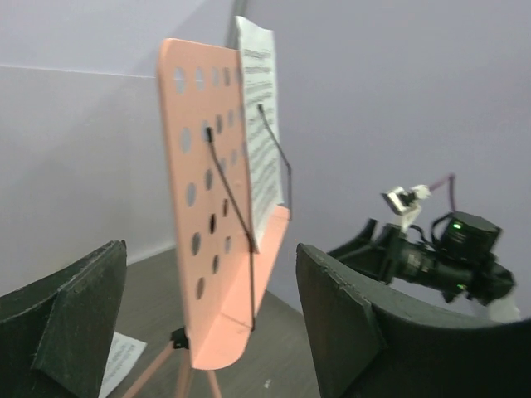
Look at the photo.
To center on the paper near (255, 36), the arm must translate right.
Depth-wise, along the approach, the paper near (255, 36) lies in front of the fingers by 39.0 cm.
